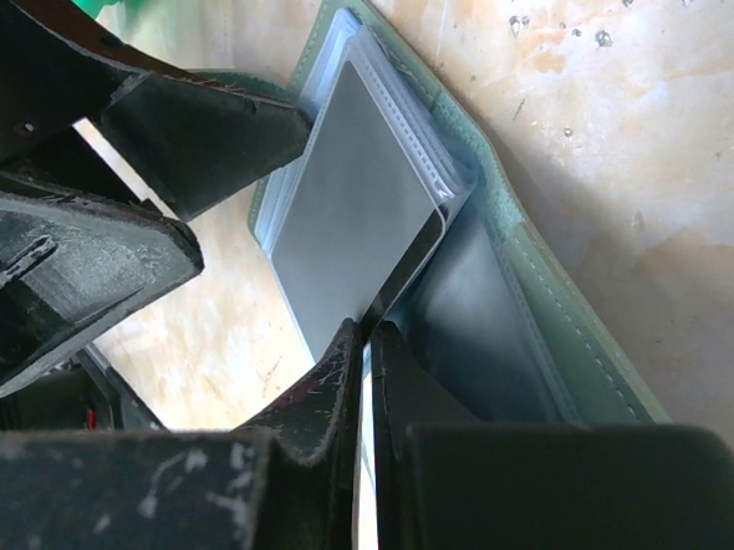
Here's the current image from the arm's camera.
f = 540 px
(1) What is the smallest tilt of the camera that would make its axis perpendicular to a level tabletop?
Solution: 53°.
